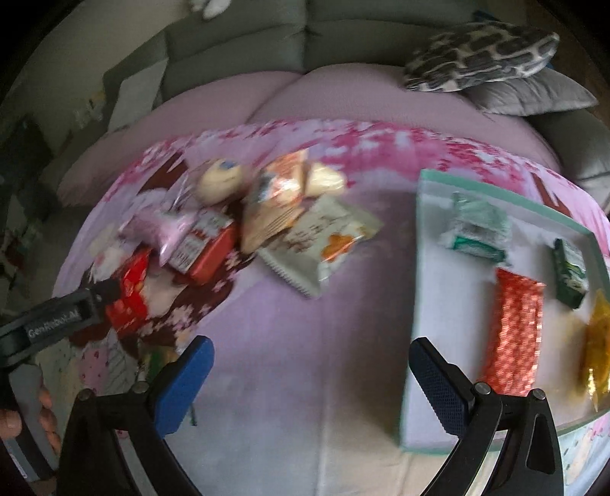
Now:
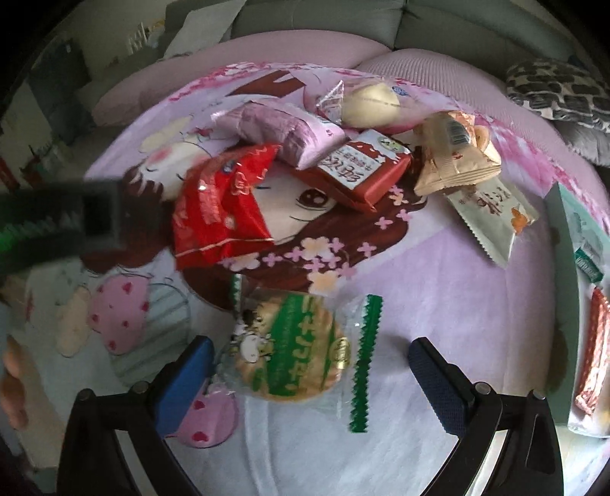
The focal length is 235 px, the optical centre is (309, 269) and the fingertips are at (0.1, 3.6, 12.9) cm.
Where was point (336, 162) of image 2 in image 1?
[180, 253]
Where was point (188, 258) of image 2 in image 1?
[121, 332]
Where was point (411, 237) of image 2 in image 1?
[235, 292]
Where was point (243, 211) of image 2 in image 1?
[133, 304]
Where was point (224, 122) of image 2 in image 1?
[127, 232]
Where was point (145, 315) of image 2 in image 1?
[107, 369]
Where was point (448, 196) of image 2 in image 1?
[264, 248]
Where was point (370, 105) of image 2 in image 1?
[210, 187]
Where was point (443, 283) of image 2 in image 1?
[257, 323]
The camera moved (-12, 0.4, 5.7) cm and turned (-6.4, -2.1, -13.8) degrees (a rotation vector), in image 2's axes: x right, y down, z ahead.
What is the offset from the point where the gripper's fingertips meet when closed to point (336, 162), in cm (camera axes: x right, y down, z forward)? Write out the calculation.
Match in image 1: (180, 253)
Lens distortion: too large to triangulate
Depth by eye ≈ 13.8 cm
Right of the camera ≈ 1.8 cm
Down from the camera ≈ -6.8 cm
Offset = (right, down, depth) - fingertips = (1.8, -6.8, 13.8) - (0.1, 3.6, 12.9) = (1.7, -10.4, 0.9) cm
Between the fingers? no
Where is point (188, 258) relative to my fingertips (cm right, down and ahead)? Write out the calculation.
Match in image 1: (121, 332)
Lens distortion: too large to triangulate
Depth by eye ≈ 13.0 cm
Right of the camera ≈ -7.4 cm
Down from the camera ≈ -0.6 cm
Offset = (right, down, depth) - fingertips = (-7.4, -0.6, 13.0) - (0.1, 3.6, 12.9) = (-7.5, -4.2, 0.1) cm
Between the fingers? no
